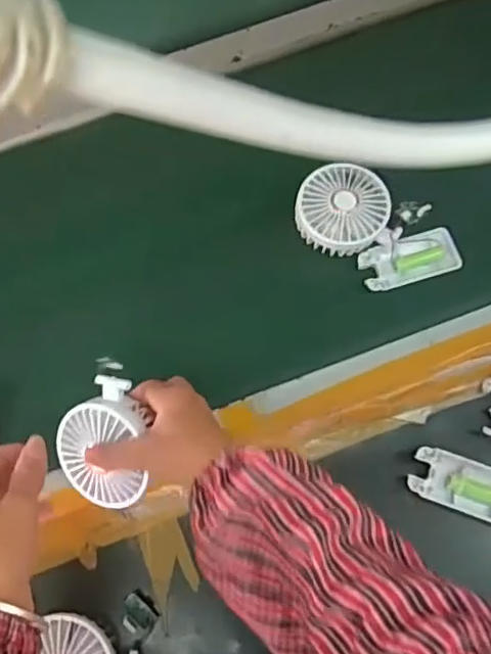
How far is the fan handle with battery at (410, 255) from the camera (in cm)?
60.9
